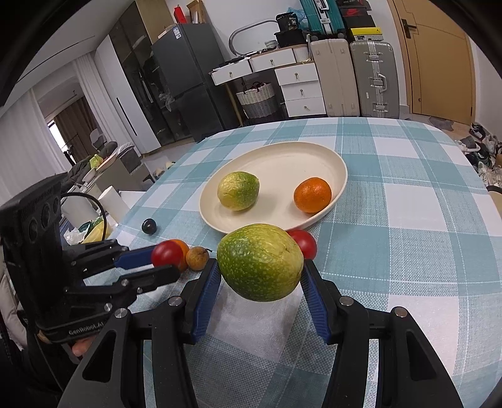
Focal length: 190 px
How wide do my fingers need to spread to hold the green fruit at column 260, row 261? 0.047 metres
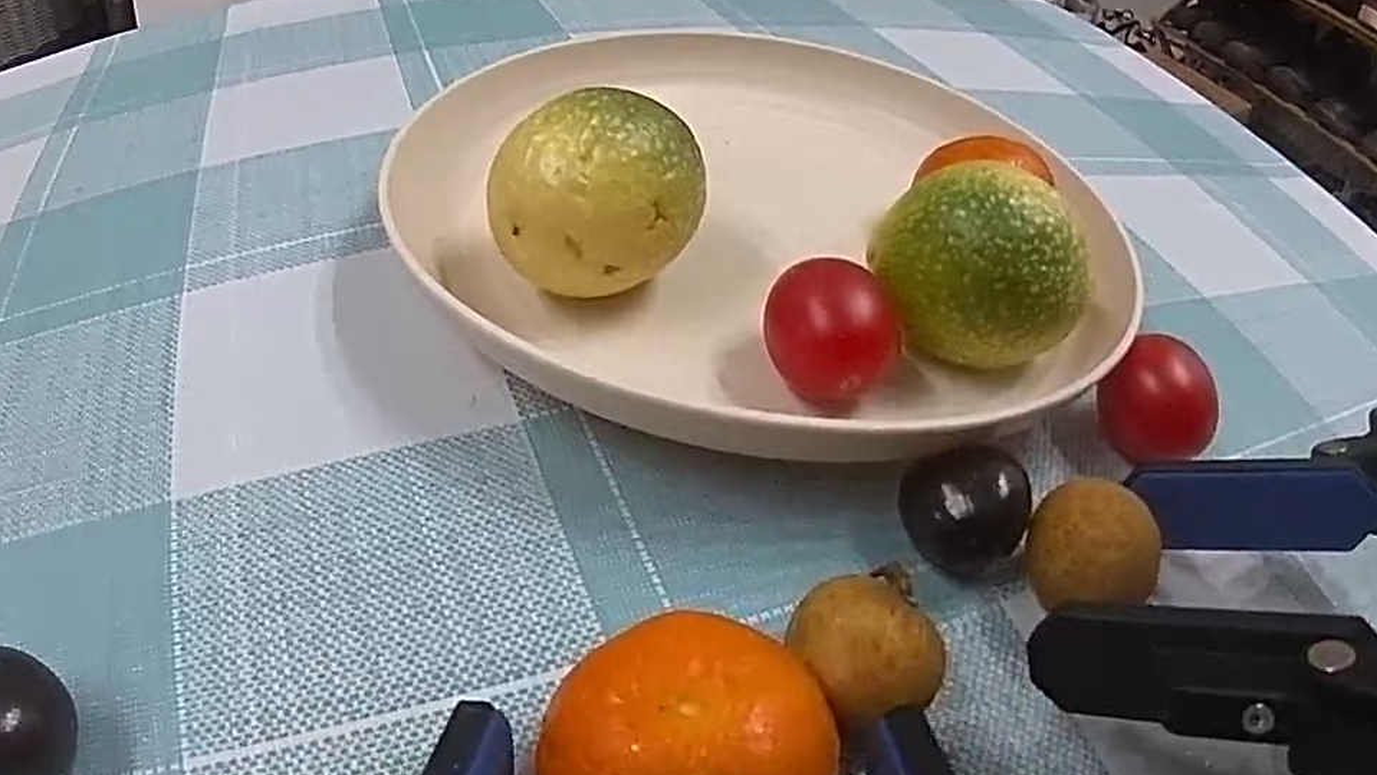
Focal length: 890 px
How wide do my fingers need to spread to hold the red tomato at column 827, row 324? 0.033 metres
